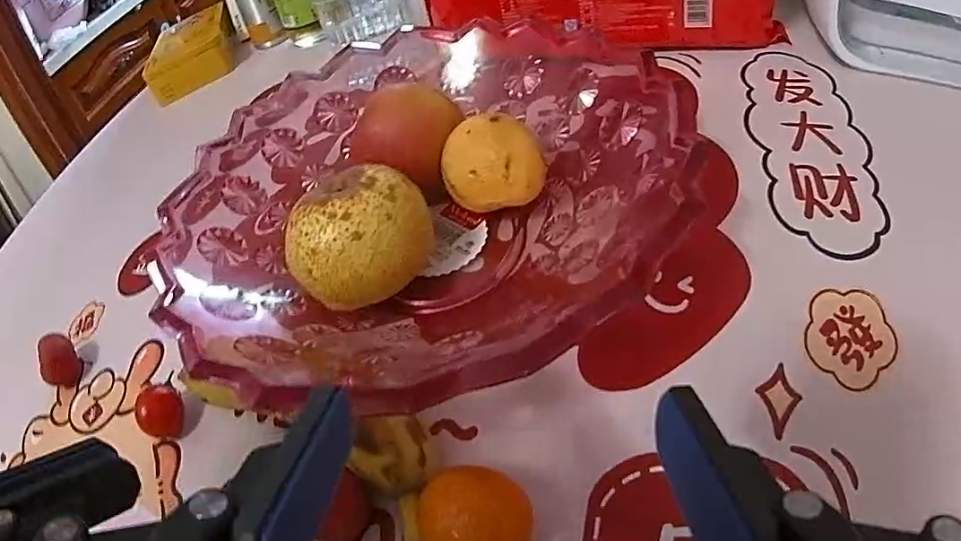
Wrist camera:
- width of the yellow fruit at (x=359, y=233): 6.9 cm
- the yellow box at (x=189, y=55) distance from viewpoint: 51.4 cm
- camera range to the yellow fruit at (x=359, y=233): 23.0 cm
